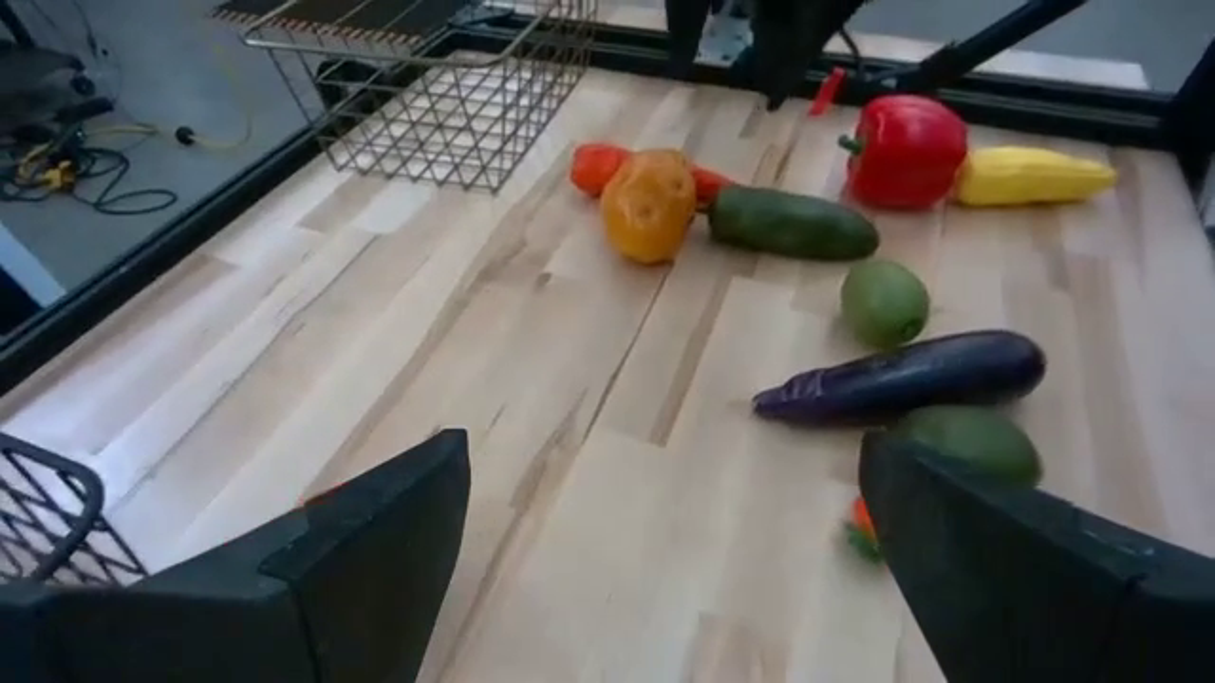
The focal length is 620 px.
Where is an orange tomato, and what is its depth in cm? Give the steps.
Pixel: (648, 205)
Opposite edges: (648, 150), (648, 262)
Size in the image = 262 − 150 = 112 px
Physical size ≈ 8.2 cm
Distance from the camera = focal length × physical size / size in the image = 620 × 8.2 / 112 = 45.4 cm
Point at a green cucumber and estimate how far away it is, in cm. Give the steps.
Pixel: (800, 226)
Opposite edges: (709, 209), (878, 241)
Size in the image = √((878 − 709)² + (241 − 209)²) = 172 px
Physical size ≈ 12.2 cm
Distance from the camera = focal length × physical size / size in the image = 620 × 12.2 / 172 = 44.0 cm
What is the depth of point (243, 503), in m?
0.33
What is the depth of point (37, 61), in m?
2.48
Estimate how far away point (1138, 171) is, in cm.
50.8
